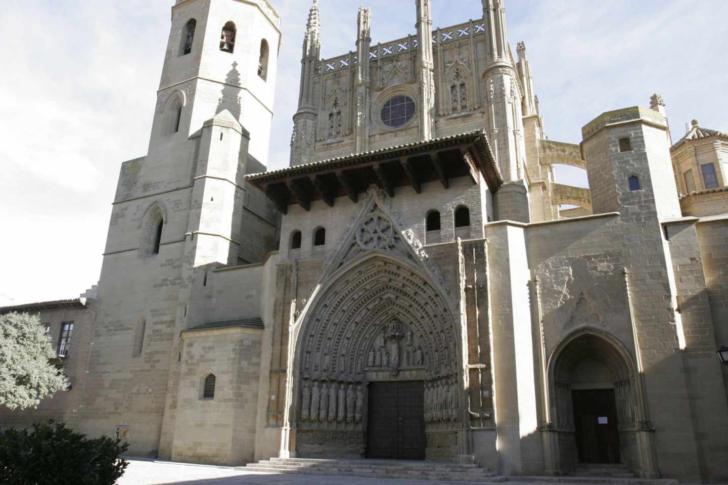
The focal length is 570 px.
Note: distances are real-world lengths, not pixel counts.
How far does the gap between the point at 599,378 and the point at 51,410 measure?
1766cm

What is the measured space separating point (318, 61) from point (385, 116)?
4301mm

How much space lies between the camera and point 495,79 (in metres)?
18.9

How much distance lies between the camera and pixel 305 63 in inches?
909

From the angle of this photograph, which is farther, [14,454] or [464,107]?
[464,107]

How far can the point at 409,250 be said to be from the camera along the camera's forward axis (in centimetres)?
1523

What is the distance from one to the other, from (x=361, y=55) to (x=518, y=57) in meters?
7.99

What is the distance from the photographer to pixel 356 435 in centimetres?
1535

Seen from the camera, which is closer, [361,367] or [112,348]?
[361,367]

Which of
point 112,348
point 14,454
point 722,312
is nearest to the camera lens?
point 14,454

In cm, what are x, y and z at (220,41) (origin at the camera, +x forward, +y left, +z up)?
(2281, 578, 809)

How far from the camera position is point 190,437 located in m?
15.6

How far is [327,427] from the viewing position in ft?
49.7

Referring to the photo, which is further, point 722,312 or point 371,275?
point 371,275

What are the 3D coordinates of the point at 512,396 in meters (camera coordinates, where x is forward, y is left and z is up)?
(13.01, -3.41, -3.53)

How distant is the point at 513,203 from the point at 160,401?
12329 millimetres

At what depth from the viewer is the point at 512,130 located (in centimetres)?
1806

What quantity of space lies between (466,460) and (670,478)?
4136 mm

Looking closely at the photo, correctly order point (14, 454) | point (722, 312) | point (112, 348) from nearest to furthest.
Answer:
point (14, 454), point (722, 312), point (112, 348)

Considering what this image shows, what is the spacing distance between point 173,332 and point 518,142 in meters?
12.5

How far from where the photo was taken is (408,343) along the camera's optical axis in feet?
51.3

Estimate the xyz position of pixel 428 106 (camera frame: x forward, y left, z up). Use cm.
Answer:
(1989, -228, 476)

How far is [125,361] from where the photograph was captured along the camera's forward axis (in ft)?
61.5
